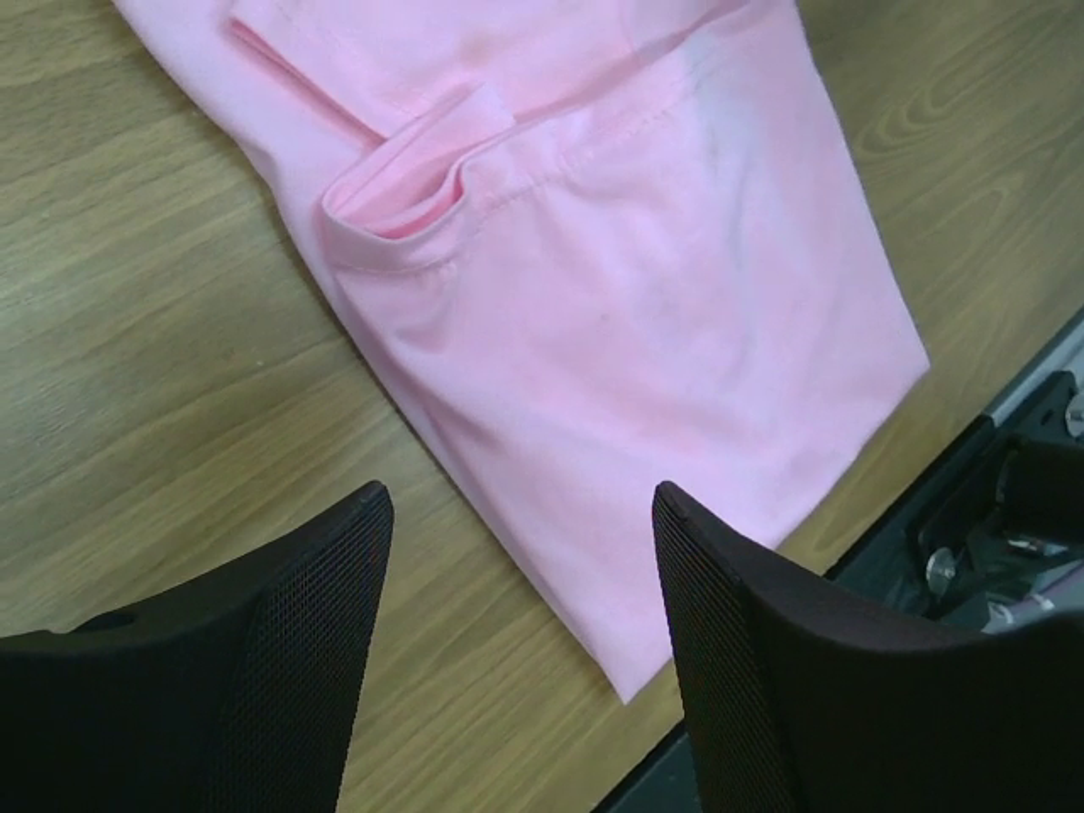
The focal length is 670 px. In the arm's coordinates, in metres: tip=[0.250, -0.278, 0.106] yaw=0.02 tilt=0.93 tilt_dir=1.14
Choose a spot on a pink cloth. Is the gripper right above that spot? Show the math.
Pink cloth: pixel (581, 221)
Going straight down, the gripper lands at: (394, 452)
Offset right in the picture ≈ 0.061 m
Offset up in the picture ≈ 0.081 m
Picture right, in the arm's axes = (cos(yaw), sin(yaw)) = (cos(0.02), sin(0.02)) = (1.000, 0.020)
Picture up, in the arm's axes = (-sin(yaw), cos(yaw)) = (-0.020, 1.000)
Move = offset right × picture right + offset up × picture up = 0.061 × (1.000, 0.020) + 0.081 × (-0.020, 1.000) = (0.059, 0.082) m
Target = tip + move = (0.250, -0.278) + (0.059, 0.082) = (0.309, -0.196) m
Distance to move = √(0.059² + 0.082²) = 0.101 m
Lined up (within 0.02 m)? 0.101 ≥ 0.02, so no
